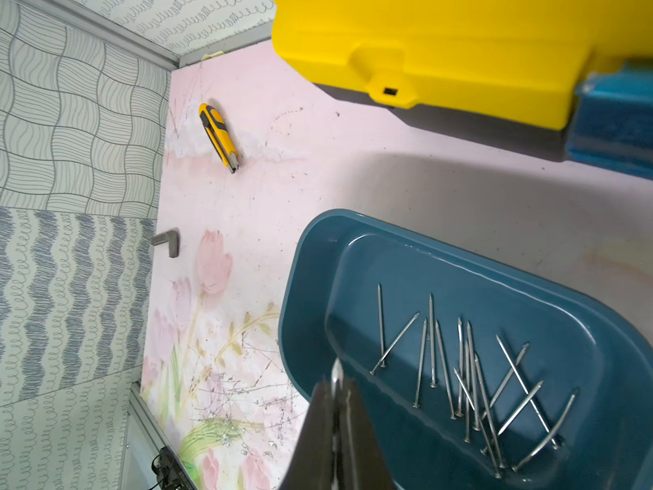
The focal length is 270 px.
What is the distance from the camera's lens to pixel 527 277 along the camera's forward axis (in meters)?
0.15

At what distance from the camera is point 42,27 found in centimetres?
47.6

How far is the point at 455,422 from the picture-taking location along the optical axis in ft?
0.75

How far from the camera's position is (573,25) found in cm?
6.6

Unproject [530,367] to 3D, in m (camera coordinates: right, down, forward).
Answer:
(0.150, 0.083, 0.199)

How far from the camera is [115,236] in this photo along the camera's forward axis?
0.62m

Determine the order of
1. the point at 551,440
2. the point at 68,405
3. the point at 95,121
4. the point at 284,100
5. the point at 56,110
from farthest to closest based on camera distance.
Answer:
1. the point at 68,405
2. the point at 95,121
3. the point at 56,110
4. the point at 284,100
5. the point at 551,440

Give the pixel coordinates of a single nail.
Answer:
[336,370]

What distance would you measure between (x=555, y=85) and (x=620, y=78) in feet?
0.04

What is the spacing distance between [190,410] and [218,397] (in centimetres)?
11.0

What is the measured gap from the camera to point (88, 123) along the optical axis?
545mm

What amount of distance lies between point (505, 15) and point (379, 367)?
26.5 centimetres

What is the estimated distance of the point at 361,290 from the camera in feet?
0.95

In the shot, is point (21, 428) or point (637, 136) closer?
point (637, 136)

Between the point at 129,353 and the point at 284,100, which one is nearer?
the point at 284,100

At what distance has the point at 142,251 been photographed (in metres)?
0.66

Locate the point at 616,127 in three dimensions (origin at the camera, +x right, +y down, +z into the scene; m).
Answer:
(0.086, -0.032, 0.079)

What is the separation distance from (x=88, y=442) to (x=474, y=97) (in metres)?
0.96
